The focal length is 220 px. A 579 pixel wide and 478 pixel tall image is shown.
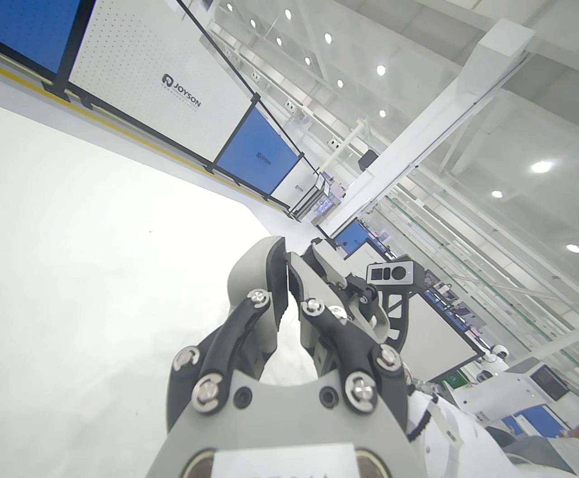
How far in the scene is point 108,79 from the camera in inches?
55.96

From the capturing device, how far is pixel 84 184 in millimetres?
273

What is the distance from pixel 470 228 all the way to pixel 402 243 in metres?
1.315

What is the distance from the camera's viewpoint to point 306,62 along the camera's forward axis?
4582 mm

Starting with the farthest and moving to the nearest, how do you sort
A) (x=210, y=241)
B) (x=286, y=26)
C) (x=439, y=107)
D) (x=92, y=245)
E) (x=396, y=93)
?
(x=286, y=26)
(x=396, y=93)
(x=439, y=107)
(x=210, y=241)
(x=92, y=245)

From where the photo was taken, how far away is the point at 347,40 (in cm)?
333.6

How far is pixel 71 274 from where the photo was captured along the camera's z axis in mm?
194

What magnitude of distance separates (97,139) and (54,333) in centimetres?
183.6

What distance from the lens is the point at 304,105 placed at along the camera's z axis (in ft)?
16.422

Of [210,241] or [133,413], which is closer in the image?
[133,413]

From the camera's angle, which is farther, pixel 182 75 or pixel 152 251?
pixel 182 75

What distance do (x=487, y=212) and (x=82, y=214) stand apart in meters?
5.344

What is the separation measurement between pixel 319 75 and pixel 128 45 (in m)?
4.569

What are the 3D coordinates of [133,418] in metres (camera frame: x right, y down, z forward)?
(-0.117, 0.128, 0.153)

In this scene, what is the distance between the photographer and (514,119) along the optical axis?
2296 millimetres

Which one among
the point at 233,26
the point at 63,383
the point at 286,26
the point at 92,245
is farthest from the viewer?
the point at 233,26

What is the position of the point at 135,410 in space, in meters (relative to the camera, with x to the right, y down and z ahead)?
(-0.119, 0.124, 0.158)

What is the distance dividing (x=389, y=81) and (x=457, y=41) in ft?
4.083

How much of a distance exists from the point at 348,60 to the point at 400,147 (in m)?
2.344

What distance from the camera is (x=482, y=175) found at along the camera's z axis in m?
3.324

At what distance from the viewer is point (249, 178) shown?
290.4cm

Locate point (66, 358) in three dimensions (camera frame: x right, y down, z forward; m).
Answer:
(-0.166, 0.081, 0.150)

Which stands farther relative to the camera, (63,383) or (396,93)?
(396,93)
